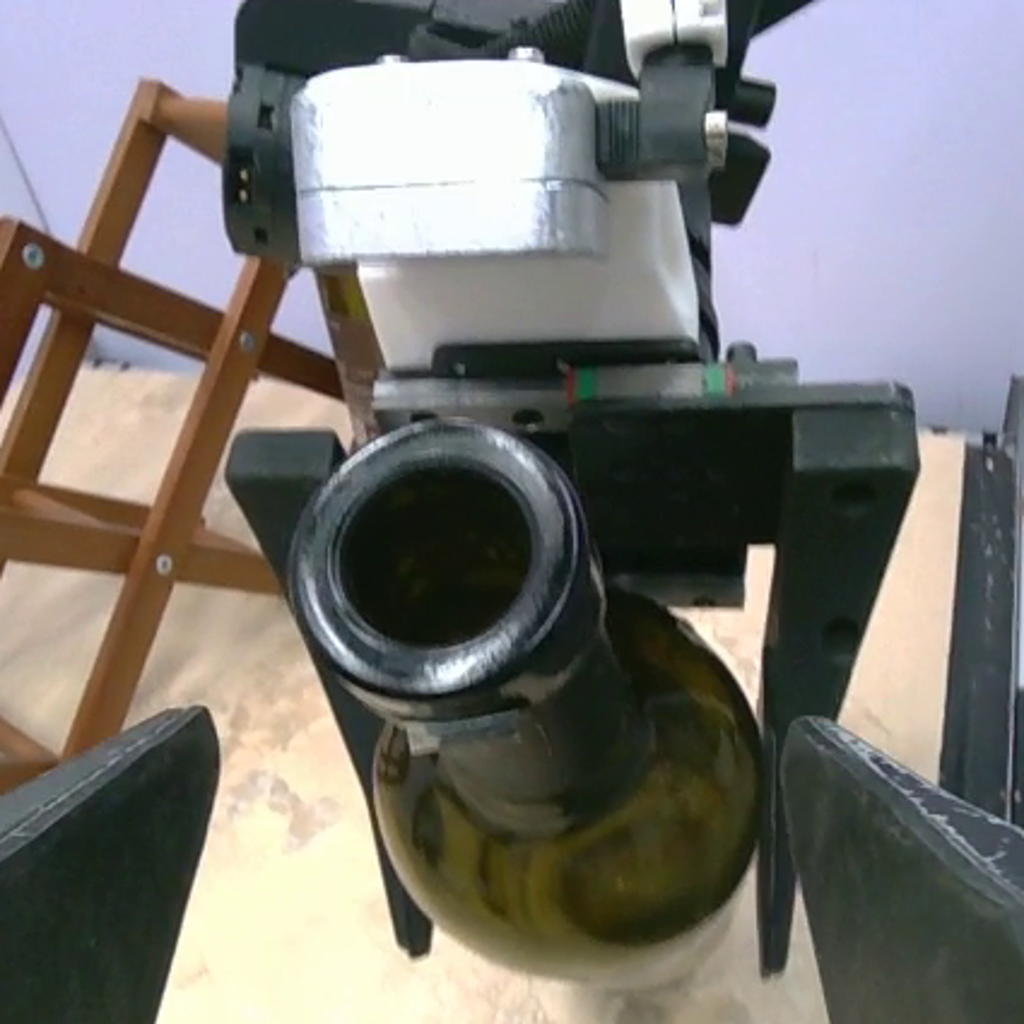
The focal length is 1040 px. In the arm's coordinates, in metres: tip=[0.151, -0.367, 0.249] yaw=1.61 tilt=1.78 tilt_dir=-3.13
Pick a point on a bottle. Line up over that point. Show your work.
Bottle: at (560, 817)
Going straight down, the gripper lands at: (541, 930)
Offset right in the picture ≈ 0.006 m
Offset up in the picture ≈ 0.003 m
Picture right, in the arm's axes = (cos(yaw), sin(yaw)) = (cos(1.61), sin(1.61)) = (-0.039, 0.999)
Picture up, in the arm's axes = (-sin(yaw), cos(yaw)) = (-0.999, -0.039)
Move = offset right × picture right + offset up × picture up = 0.006 × (-0.039, 0.999) + 0.003 × (-0.999, -0.039) = (-0.003, 0.006) m
Goal = tip + move = (0.151, -0.367) + (-0.003, 0.006) = (0.148, -0.361) m
Distance to move = √((-0.003)² + 0.006²) = 0.007 m
Already lined up (within 0.02 m)? 0.007 < 0.02, so yes
